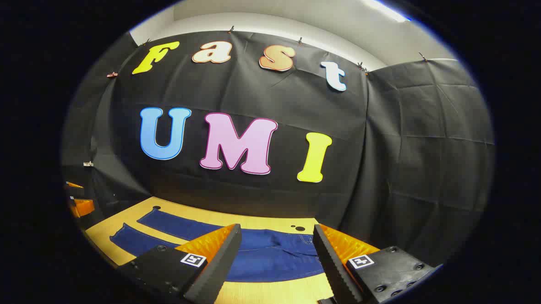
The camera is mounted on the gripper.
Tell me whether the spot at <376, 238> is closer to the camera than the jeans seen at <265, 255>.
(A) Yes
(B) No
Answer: (B) No
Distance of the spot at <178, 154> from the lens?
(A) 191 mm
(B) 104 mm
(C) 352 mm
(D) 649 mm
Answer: (D) 649 mm
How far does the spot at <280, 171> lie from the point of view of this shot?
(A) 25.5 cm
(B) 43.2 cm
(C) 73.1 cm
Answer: (C) 73.1 cm
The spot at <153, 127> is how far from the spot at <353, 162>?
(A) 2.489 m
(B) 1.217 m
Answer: (B) 1.217 m
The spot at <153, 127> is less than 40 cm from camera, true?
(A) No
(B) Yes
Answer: (A) No
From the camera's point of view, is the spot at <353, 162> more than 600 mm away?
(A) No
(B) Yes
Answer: (B) Yes
